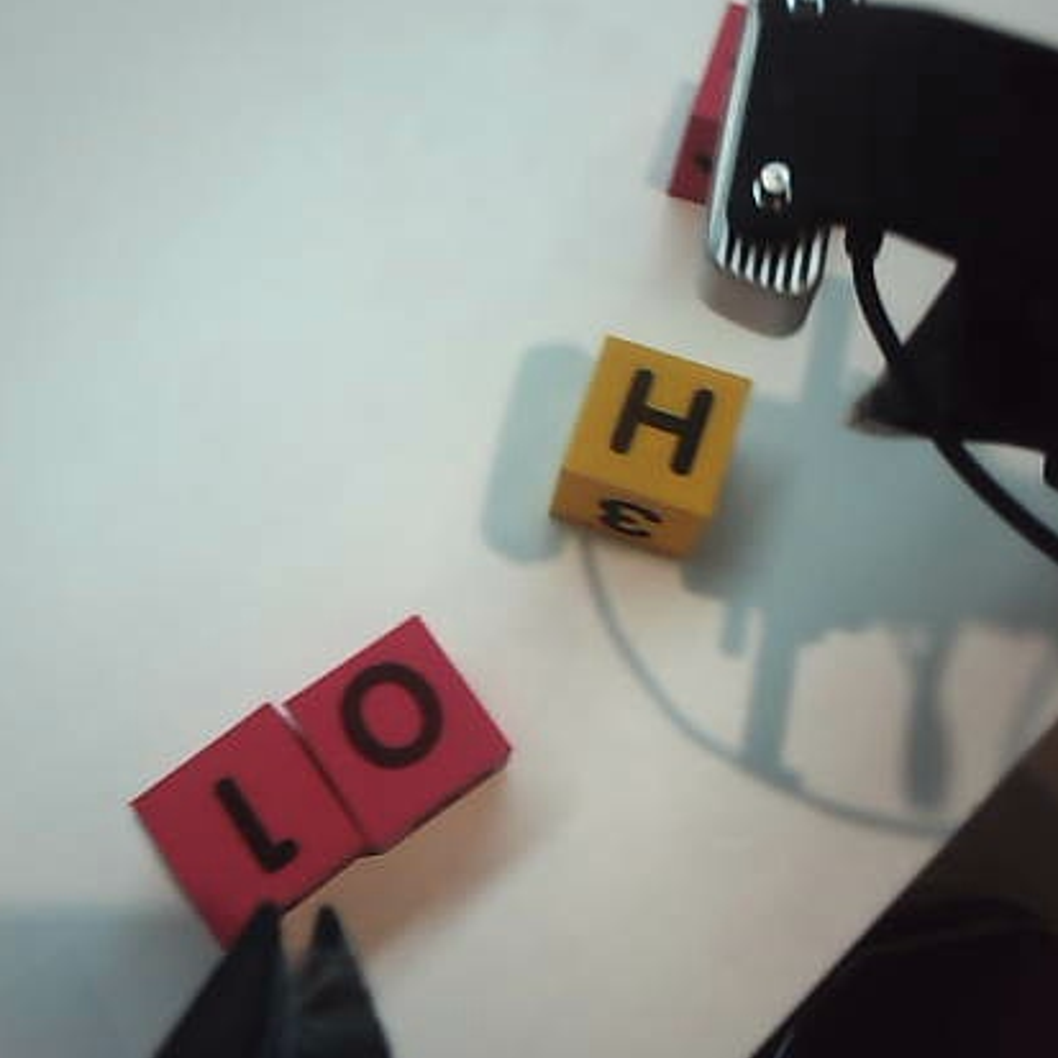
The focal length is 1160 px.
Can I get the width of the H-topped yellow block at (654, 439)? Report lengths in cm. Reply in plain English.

Around 5.0 cm, I'd say.

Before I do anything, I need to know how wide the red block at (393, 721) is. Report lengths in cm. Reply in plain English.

4.9 cm or so.

